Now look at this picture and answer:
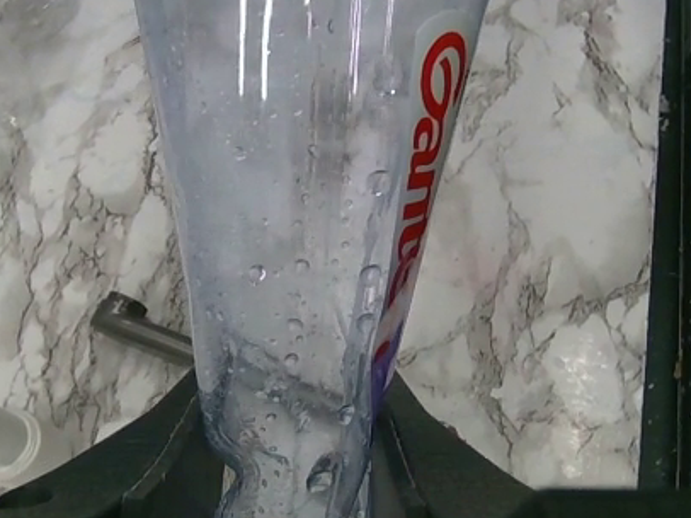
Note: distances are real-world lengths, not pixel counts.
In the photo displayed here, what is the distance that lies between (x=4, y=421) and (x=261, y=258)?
0.24 meters

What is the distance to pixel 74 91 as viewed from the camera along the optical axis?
46.2 centimetres

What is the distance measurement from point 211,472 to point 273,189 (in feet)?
0.15

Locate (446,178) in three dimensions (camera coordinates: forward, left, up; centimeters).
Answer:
(41.2, -6.2, 4.9)

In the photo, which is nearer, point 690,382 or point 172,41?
point 172,41

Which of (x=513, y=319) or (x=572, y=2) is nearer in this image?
(x=513, y=319)

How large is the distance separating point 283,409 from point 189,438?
0.02 meters

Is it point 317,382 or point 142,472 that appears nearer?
point 142,472

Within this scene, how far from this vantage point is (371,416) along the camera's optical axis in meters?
0.11

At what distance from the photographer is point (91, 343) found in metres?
0.37

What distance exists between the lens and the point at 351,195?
0.09 m

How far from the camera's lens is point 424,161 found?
95mm

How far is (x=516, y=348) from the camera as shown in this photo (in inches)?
14.18

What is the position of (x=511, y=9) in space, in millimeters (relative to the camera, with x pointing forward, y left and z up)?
(472, -115, 172)

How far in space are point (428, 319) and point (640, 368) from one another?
114mm

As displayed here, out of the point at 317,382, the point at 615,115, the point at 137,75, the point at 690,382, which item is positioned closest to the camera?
the point at 317,382

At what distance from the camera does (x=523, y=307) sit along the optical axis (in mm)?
370

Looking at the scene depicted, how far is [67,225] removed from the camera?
41.1cm

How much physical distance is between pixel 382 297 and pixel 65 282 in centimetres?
33.9

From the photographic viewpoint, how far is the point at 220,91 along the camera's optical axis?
0.289ft

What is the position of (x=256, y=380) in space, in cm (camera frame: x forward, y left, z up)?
(10.3, 1.4, -1.9)

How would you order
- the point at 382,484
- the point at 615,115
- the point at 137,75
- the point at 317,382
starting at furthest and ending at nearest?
the point at 137,75 > the point at 615,115 > the point at 317,382 > the point at 382,484
